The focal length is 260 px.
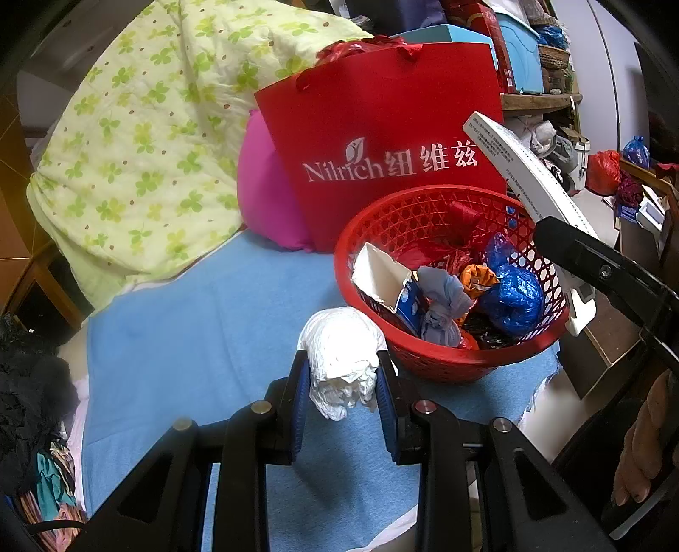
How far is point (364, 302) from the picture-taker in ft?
0.641

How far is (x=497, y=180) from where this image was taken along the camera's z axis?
291mm

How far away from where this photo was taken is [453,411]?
236 mm

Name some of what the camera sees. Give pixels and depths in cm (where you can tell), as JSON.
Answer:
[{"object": "blue cloth", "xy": [203, 323], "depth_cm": 47.2}, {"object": "crumpled white tissue wad", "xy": [341, 353], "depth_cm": 10.3}, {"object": "blue bag", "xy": [511, 293], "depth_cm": 19.8}, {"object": "green-patterned quilt", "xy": [140, 127]}, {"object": "pink cushion", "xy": [263, 199], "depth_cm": 51.7}, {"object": "red paper bag", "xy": [382, 127], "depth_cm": 26.7}]

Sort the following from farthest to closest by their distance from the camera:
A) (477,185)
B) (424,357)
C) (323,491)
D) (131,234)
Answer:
(131,234) > (477,185) > (323,491) > (424,357)

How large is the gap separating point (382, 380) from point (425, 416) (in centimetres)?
2.6

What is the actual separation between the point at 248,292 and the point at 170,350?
21.2 cm

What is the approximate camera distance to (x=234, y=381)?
338mm

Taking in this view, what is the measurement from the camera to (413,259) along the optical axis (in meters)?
0.321

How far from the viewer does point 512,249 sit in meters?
0.239

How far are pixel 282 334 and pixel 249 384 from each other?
9.3cm

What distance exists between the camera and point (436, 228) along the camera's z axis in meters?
0.323

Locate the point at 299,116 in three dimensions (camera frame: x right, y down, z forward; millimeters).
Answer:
(-52, -235, 292)

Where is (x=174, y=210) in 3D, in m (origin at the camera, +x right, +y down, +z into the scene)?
(-0.633, -0.311, 0.829)

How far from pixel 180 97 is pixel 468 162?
107.3 cm

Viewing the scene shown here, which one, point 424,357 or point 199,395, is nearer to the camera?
point 424,357

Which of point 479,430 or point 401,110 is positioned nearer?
point 479,430

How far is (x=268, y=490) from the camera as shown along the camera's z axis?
0.700ft
